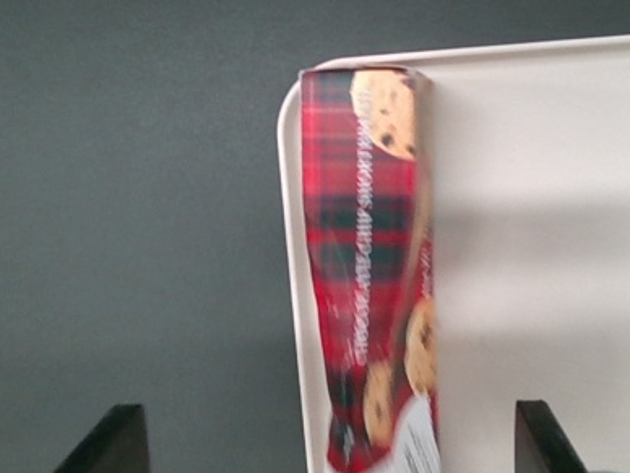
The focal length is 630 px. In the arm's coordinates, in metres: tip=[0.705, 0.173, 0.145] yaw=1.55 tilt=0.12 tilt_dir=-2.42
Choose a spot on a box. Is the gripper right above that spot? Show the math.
Box: at (369, 260)
Going straight down, the gripper lands at: (349, 343)
Gap right in the image: about 0.006 m
Gap up in the image: about 0.028 m
Image right, in the arm's axes = (cos(yaw), sin(yaw)) = (cos(1.55), sin(1.55)) = (0.021, 1.000)
Image up, in the arm's axes = (-sin(yaw), cos(yaw)) = (-1.000, 0.021)
Move = gap right * image right + gap up * image up = 0.006 * (0.021, 1.000) + 0.028 * (-1.000, 0.021) = (-0.028, 0.007) m
New position = tip + move = (0.705, 0.173) + (-0.028, 0.007) = (0.677, 0.180) m
Distance to move = sqrt((-0.028)^2 + 0.007^2) = 0.029 m
Lined up (within 0.02 m)? 0.029 >= 0.02, so no
